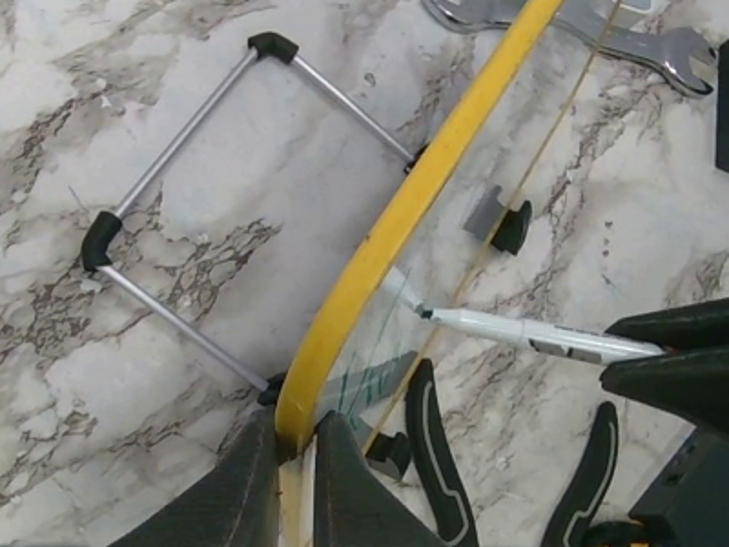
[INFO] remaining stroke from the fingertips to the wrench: 14.3 inches
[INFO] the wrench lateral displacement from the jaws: right by 9.0 inches
